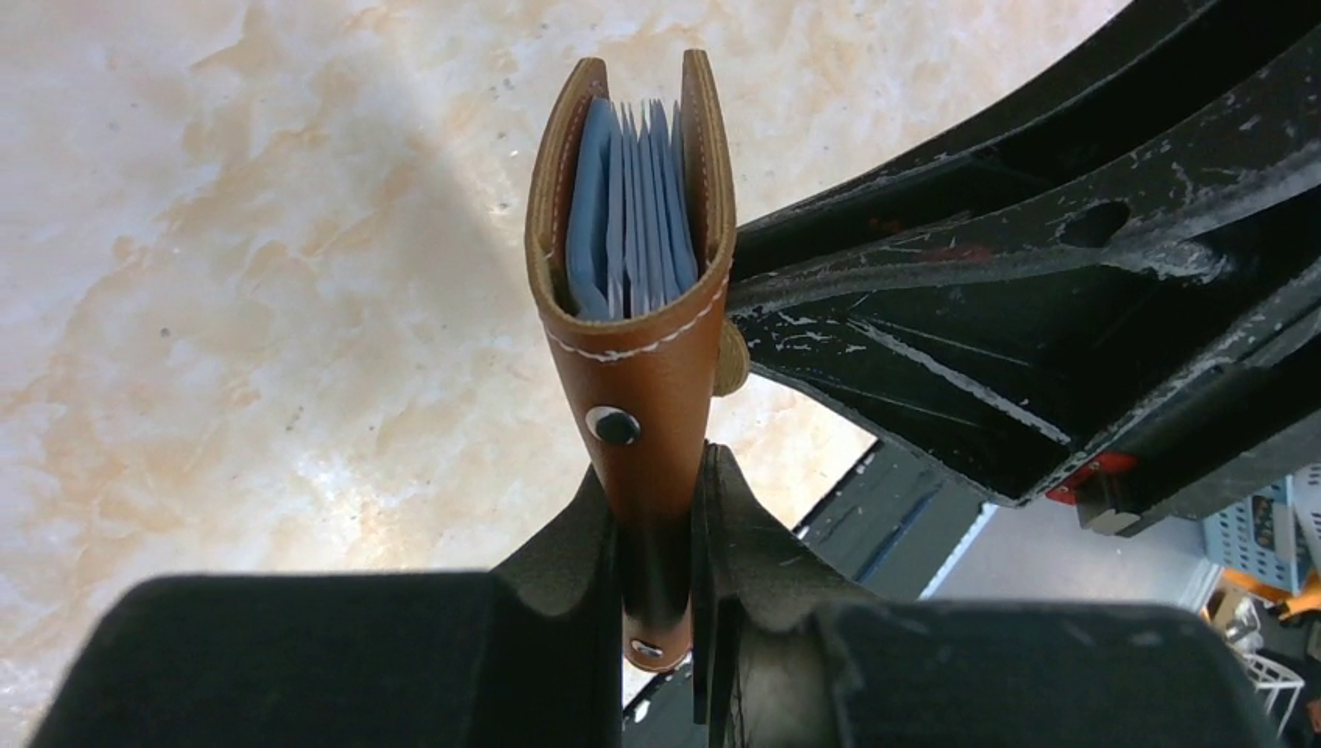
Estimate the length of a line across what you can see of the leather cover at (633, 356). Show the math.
True span ≈ 2.1 cm
Edges: (550, 348), (716, 364)
Apparent span = √((716 − 550)² + (364 − 348)²) = 167 px
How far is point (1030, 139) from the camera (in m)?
0.120
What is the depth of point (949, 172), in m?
0.128
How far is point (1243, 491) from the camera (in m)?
0.115
